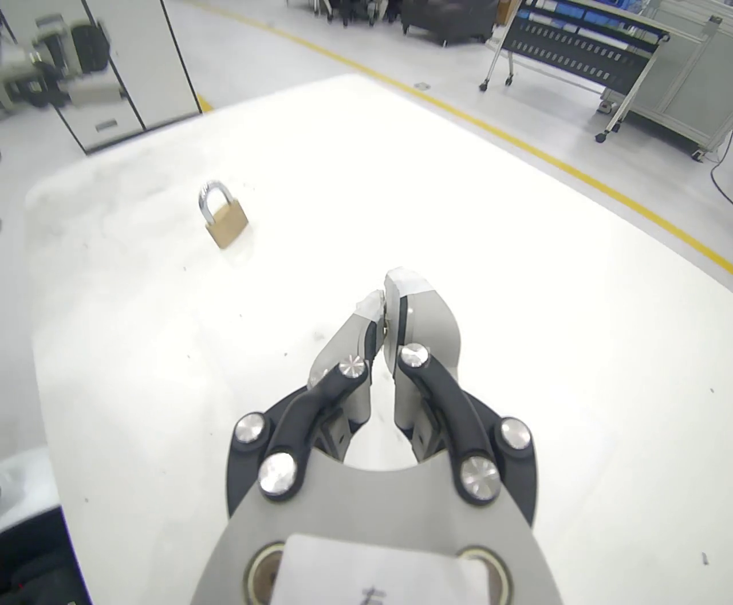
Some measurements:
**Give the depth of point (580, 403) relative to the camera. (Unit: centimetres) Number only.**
19.4

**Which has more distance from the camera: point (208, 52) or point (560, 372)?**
point (208, 52)

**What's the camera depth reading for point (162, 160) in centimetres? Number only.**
37.3

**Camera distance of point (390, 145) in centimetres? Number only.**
39.7

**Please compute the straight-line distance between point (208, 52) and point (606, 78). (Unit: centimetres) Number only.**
382.1

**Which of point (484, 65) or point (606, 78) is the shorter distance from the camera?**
point (606, 78)

